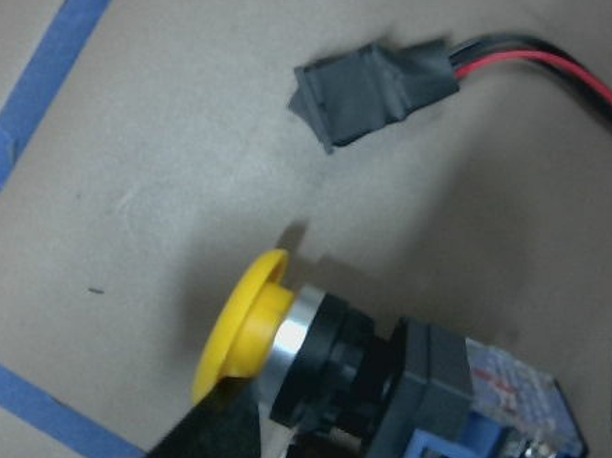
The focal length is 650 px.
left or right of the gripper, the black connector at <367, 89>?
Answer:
left
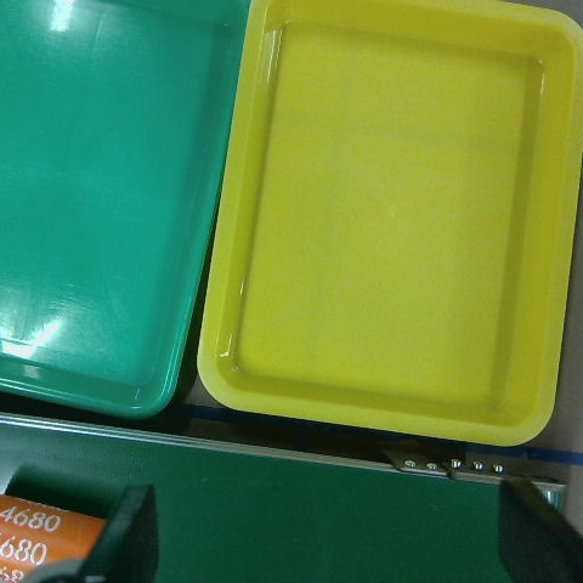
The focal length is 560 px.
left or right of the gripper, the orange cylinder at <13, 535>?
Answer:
left
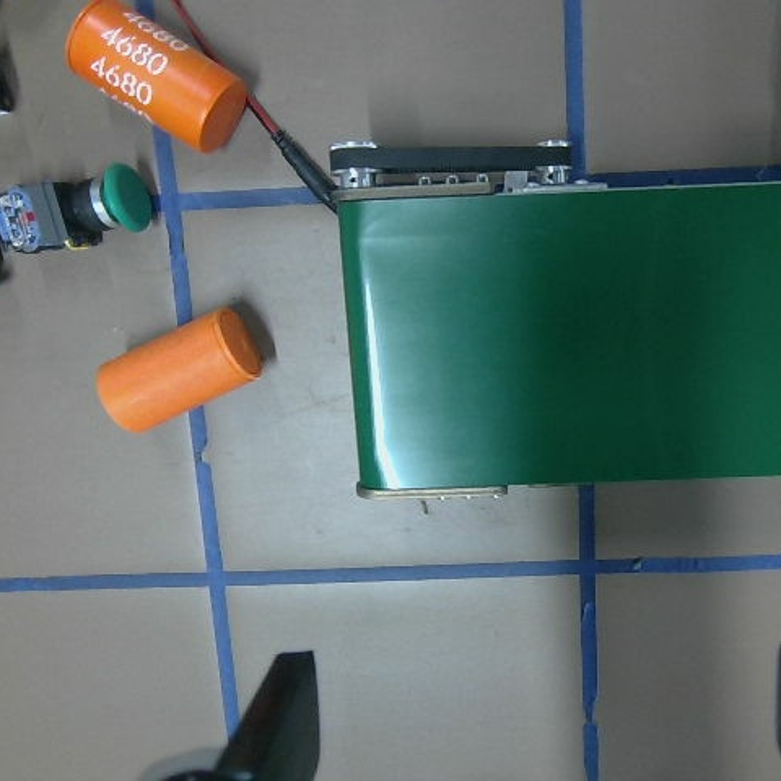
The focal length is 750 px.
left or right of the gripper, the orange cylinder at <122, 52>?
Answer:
left
